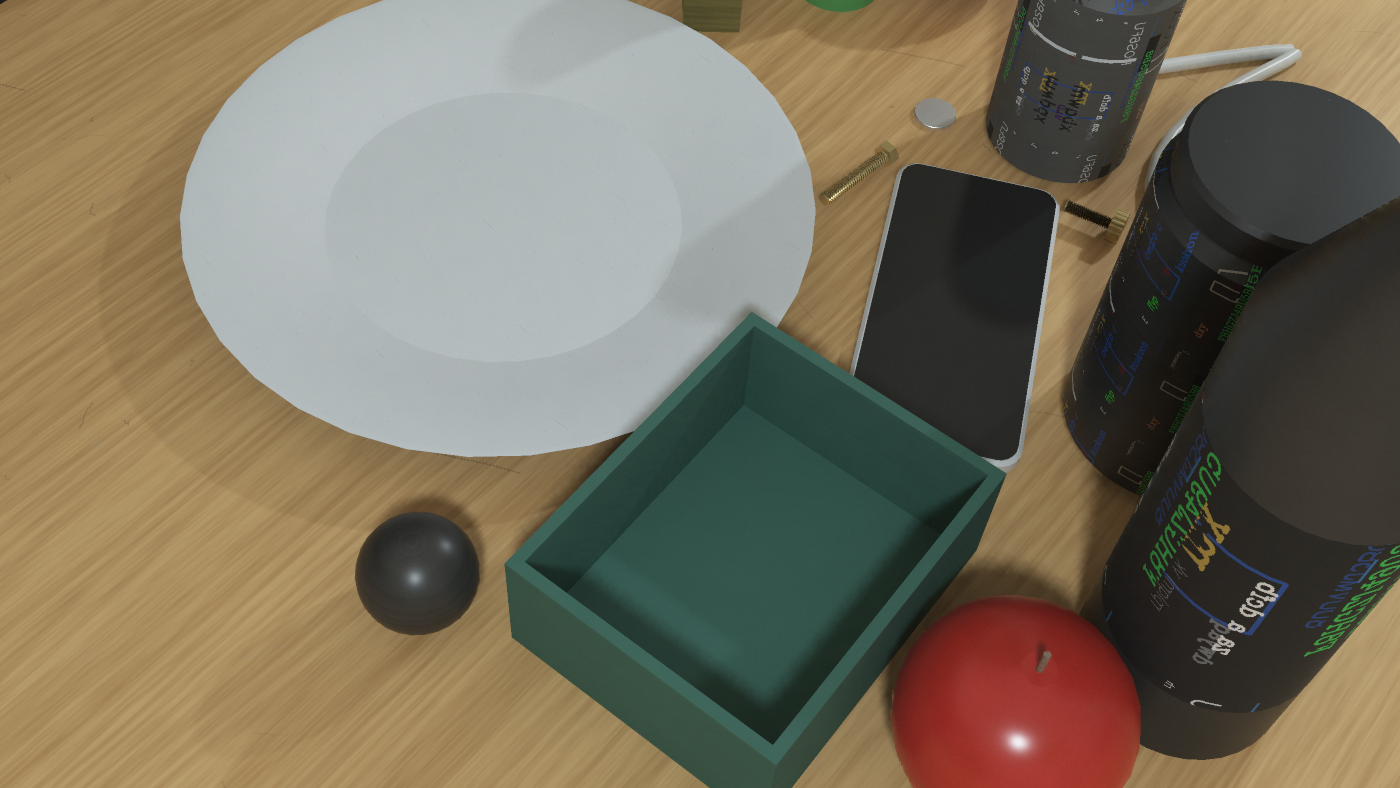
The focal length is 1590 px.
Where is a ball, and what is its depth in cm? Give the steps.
Pixel: (417, 573)
Edge pixels: (355, 573), (479, 573)
Size in pixels = 479 - 355 = 124 px
True size: about 4.2 cm
Depth = focal length * true size / size in pixels = 1590 * 4.2 / 124 = 53.9 cm
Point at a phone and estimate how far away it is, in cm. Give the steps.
Pixel: (960, 305)
Edge pixels: (868, 297), (1040, 334)
Size in pixels = sqrt((1040 - 868)^2 + (334 - 297)^2) = 176 px
True size: about 7.1 cm
Depth = focal length * true size / size in pixels = 1590 * 7.1 / 176 = 64.1 cm
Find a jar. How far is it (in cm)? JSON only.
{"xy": [1212, 254], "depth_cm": 50.5}
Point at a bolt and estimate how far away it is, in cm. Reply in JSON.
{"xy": [1095, 218], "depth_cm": 68.0}
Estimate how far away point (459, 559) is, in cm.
53.9
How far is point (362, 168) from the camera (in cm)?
68.1
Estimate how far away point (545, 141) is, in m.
0.70
